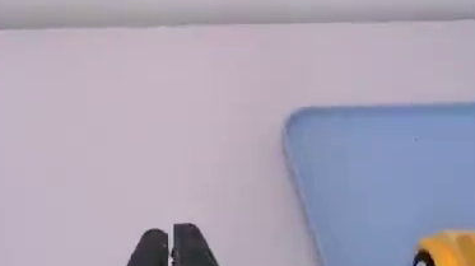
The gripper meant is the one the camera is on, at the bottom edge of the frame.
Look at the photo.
the blue tray at pixel (387, 176) camera range - 15.0 inches.
required lateral move for the blue tray at pixel (387, 176) - Right.
